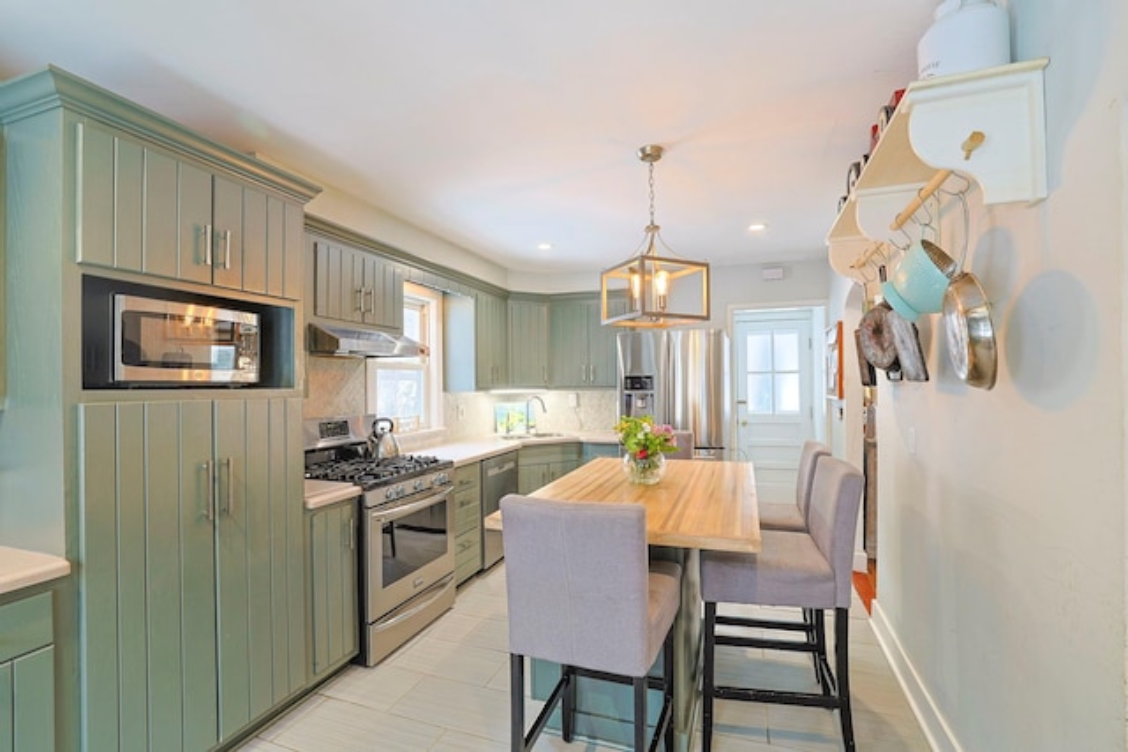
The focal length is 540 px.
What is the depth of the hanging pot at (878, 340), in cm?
232.4
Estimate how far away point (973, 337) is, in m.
1.44
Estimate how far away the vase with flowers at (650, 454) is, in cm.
255.1
